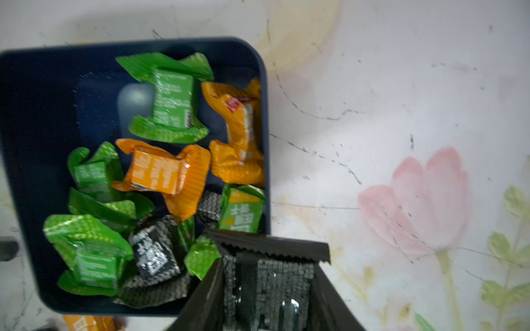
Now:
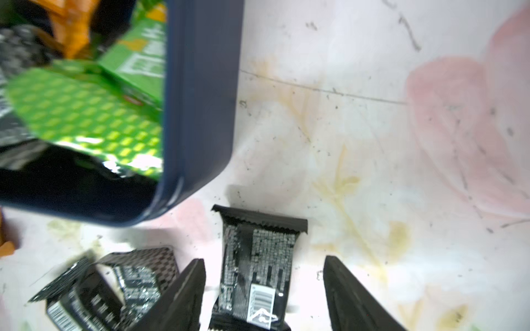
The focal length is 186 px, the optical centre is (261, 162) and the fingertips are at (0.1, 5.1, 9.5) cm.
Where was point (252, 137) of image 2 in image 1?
[281, 234]
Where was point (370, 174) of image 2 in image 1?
[348, 244]
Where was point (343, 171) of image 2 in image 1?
[334, 245]
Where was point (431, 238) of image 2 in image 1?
[384, 271]
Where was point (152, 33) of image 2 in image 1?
[235, 211]
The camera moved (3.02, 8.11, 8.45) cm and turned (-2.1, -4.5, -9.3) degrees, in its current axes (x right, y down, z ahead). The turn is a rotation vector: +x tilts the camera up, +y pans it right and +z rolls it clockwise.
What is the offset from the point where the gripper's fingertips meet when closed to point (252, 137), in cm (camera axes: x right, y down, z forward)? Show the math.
Match in image 1: (281, 234)
Lens distortion: small, but non-square pixels can throw off triangulation
Depth ≈ 11.0 cm
Right of the camera = (x - centre x) * depth / focal length = (252 - 261) * 11.0 / 186 = -0.5 cm
Down from the camera = (y - centre y) * depth / focal length = (137 - 162) * 11.0 / 186 = -1.5 cm
From the fingertips = (right, down, depth) - fingertips = (-0.5, -1.5, 11.0) - (0.1, 5.1, 9.5) = (-0.6, -6.6, 1.5) cm
If I closed now, would that point be between the fingertips? no
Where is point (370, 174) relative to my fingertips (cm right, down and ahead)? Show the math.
Match in image 1: (348, 244)
Lens distortion: small, but non-square pixels can throw off triangulation
Depth ≈ 10.4 cm
Right of the camera = (x - centre x) * depth / focal length = (370 - 261) * 10.4 / 186 = 6.1 cm
Down from the camera = (y - centre y) * depth / focal length = (174 - 162) * 10.4 / 186 = 0.7 cm
From the fingertips = (right, down, depth) - fingertips = (6.1, 0.7, 10.4) - (0.1, 5.1, 9.5) = (6.0, -4.4, 0.9) cm
If I closed now, would that point be between the fingertips? no
